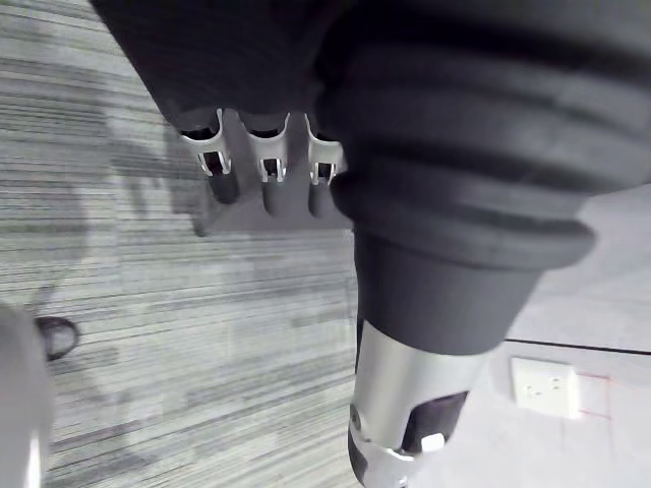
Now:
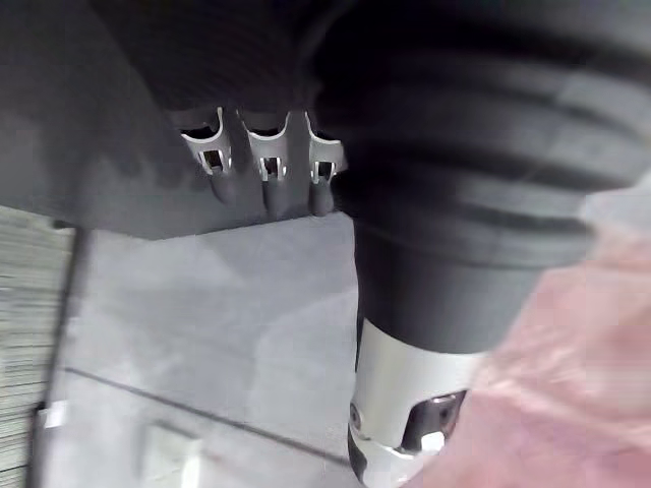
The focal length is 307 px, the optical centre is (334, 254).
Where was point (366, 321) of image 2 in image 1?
on the gripper
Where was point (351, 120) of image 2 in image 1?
on the gripper
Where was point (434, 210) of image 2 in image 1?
on the gripper
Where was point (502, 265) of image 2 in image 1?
on the gripper
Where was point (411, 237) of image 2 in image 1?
on the gripper
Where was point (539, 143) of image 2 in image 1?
on the gripper
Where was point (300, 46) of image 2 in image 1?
on the gripper
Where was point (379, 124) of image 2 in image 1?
on the gripper
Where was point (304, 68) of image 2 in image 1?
on the gripper
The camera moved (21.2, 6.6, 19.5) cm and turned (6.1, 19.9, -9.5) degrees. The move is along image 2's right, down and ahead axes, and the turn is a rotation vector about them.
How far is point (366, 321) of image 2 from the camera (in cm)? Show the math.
Same point in image 1: it moves with the camera, so can't triangulate
Depth by eye ≈ 8.6 cm
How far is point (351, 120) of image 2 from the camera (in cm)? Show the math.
Same point in image 1: it moves with the camera, so can't triangulate
Depth by eye ≈ 6.4 cm
